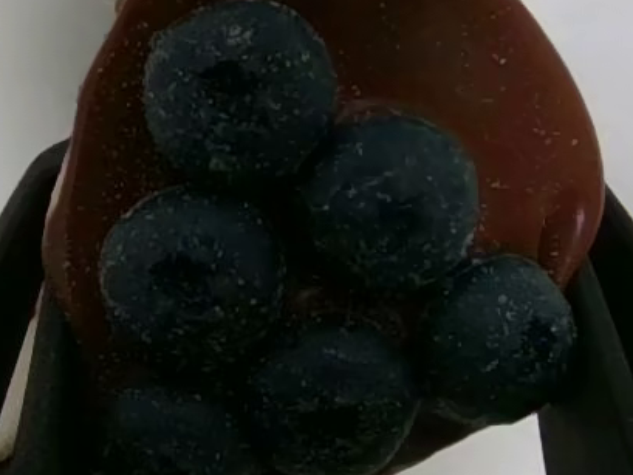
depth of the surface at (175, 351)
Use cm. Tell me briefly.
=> The camera is 10.2 cm from the surface at (175, 351).
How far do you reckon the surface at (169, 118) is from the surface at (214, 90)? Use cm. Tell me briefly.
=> 0.6 cm
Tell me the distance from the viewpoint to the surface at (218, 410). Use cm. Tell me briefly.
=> Looks like 10.6 cm.
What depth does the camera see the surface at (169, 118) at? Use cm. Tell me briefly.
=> I'd say 10.1 cm.
